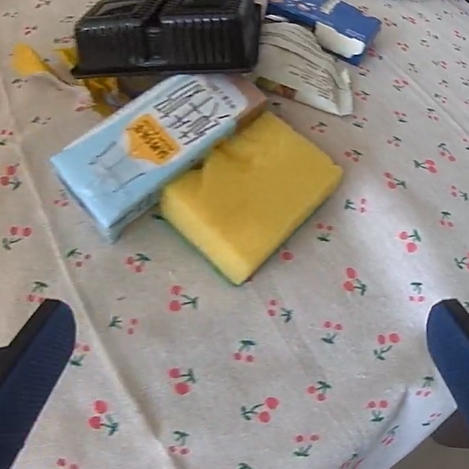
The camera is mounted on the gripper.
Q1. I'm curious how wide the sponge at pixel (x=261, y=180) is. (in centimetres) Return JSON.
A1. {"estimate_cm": 6.2}

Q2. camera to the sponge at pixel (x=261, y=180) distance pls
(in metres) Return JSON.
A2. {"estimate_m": 0.221}

